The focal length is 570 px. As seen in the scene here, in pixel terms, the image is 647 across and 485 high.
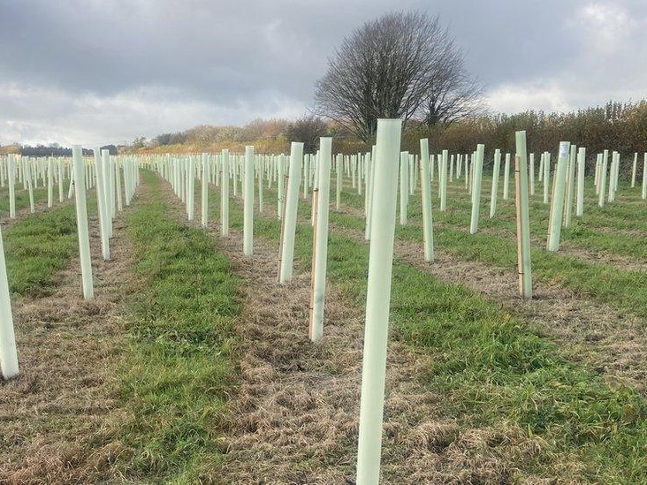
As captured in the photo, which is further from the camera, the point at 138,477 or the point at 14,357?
the point at 14,357

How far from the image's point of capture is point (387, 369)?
375 cm

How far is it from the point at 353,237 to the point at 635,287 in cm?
479

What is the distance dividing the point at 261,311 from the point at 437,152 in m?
29.7

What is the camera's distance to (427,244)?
7.28m

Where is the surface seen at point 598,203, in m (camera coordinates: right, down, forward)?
(6.18, -0.87, 12.75)

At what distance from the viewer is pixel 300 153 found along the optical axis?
230 inches

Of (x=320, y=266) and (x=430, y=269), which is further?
(x=430, y=269)

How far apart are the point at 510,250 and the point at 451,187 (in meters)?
12.2

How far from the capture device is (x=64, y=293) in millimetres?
5963

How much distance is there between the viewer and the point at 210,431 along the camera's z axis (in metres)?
2.95

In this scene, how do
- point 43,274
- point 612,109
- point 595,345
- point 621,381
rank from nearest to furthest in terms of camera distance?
point 621,381 → point 595,345 → point 43,274 → point 612,109

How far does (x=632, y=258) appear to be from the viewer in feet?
24.9

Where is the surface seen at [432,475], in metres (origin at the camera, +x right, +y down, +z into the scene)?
(0.49, 1.05, 2.56)

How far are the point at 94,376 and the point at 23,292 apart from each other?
2.72m

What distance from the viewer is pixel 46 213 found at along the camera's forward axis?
14.1 m

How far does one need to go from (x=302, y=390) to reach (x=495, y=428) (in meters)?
1.15

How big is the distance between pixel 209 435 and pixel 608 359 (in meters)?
2.76

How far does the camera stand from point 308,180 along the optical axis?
1716 cm

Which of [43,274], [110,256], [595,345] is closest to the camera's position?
[595,345]

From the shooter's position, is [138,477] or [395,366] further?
[395,366]

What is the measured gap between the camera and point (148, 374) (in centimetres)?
365

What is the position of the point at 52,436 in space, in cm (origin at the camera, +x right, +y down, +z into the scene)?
(-139, 100, 295)
